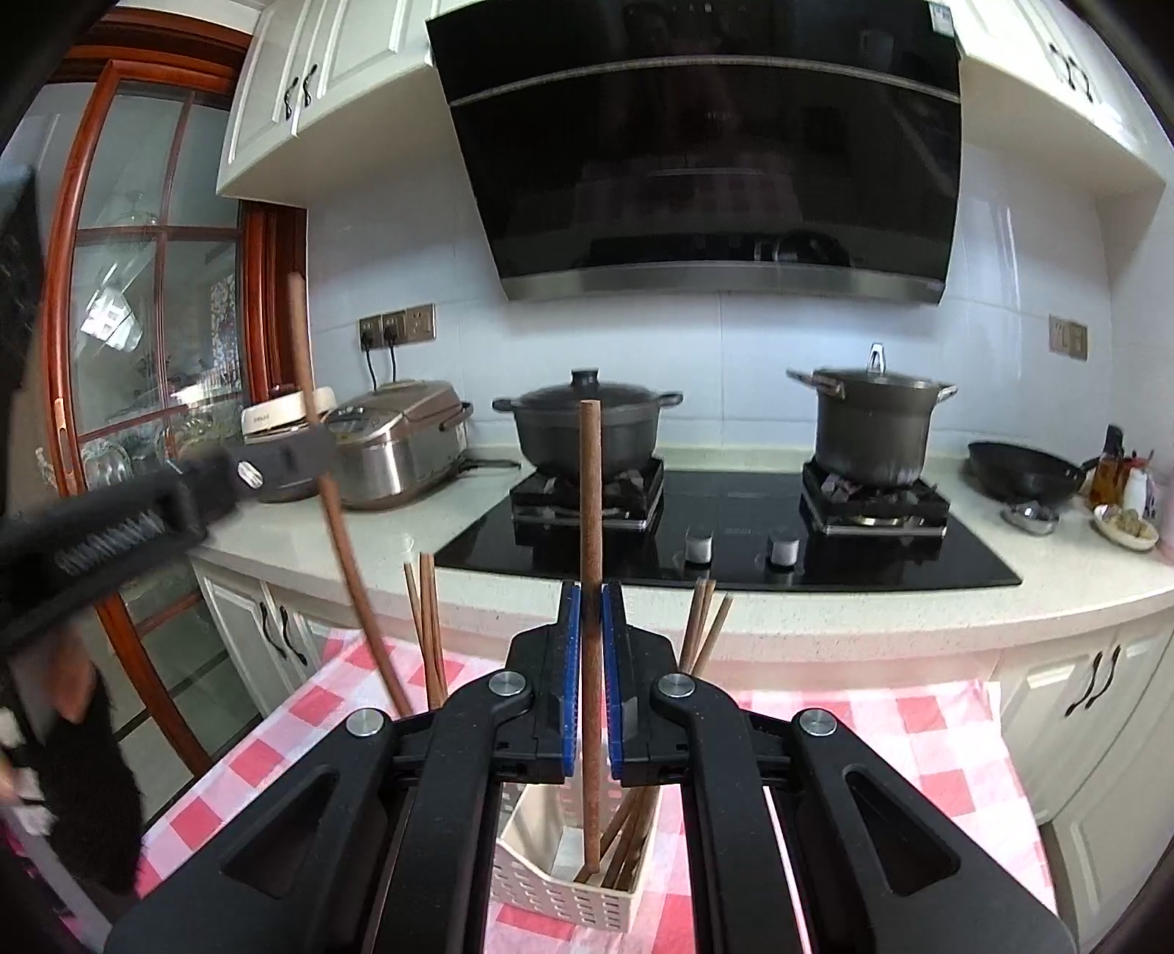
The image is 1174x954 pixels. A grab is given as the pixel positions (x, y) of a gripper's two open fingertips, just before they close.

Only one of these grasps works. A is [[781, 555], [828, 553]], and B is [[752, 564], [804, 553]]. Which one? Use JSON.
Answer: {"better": "B", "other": "finger_hits_object"}

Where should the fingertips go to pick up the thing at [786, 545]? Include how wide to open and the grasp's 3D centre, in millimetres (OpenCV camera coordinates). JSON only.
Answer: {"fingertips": [[760, 559], [800, 557]], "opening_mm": 53, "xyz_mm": [232, 88, 512]}

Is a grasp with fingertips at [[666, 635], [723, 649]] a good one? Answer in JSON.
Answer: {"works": true}

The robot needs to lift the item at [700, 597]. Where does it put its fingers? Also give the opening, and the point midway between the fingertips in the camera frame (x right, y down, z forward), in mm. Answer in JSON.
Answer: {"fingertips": [[670, 630], [726, 643]], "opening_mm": 31, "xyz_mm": [55, 77, 218]}

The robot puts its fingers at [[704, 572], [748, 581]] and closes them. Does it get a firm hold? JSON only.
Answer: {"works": false, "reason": "misses"}

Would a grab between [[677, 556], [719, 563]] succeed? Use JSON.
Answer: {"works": true}

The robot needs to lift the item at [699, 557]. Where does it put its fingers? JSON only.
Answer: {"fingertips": [[677, 556], [719, 557]]}

